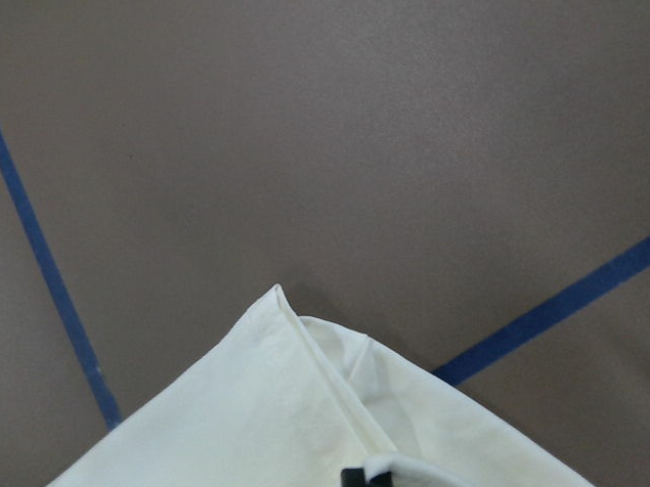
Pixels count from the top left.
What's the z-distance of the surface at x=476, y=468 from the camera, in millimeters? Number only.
191
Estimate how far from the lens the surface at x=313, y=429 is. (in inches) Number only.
8.5
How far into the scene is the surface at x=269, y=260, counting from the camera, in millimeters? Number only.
235
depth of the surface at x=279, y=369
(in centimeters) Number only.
22.4
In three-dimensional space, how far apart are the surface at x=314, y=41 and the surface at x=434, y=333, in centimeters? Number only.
16.2
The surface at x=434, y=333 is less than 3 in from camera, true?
no
